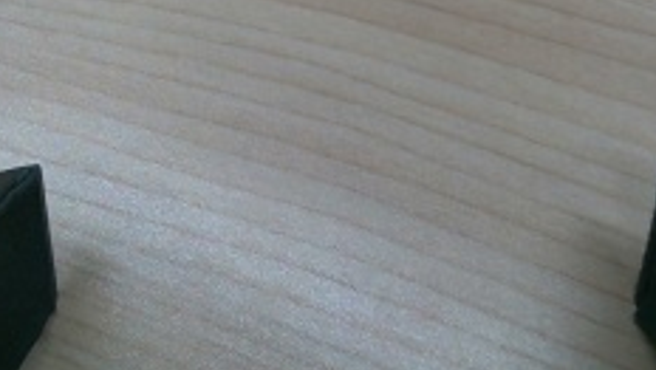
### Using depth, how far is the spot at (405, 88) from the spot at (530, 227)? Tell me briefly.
Taking depth into account, the spot at (405, 88) and the spot at (530, 227) are 33 millimeters apart.

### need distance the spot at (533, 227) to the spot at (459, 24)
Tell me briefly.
Taking depth into account, the spot at (533, 227) and the spot at (459, 24) are 43 millimeters apart.

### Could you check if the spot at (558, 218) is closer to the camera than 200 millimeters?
yes

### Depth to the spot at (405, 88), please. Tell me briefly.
The distance between the lens and the spot at (405, 88) is 115 millimeters.

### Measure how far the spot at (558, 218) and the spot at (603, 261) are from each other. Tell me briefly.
Straight-line distance, the spot at (558, 218) to the spot at (603, 261): 10 millimeters.

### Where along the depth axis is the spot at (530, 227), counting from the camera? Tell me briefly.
From the lens, the spot at (530, 227) is about 106 millimeters away.

